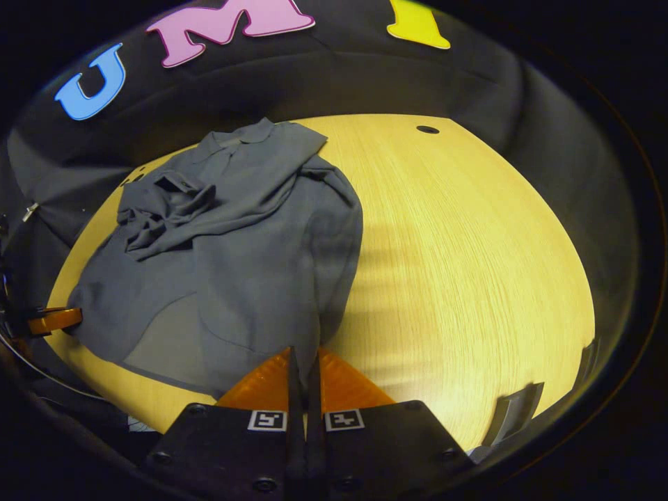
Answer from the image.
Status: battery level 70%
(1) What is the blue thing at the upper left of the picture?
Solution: A letter U.
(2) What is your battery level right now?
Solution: 70%
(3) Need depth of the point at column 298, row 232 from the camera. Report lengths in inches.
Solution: 9.6 in.
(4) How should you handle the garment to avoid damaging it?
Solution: Grip the fabric gently without yanking.
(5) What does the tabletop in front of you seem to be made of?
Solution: It seems to be made of light wood or a wood-look laminate.
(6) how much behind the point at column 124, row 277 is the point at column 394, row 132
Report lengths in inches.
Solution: 7.7 in.
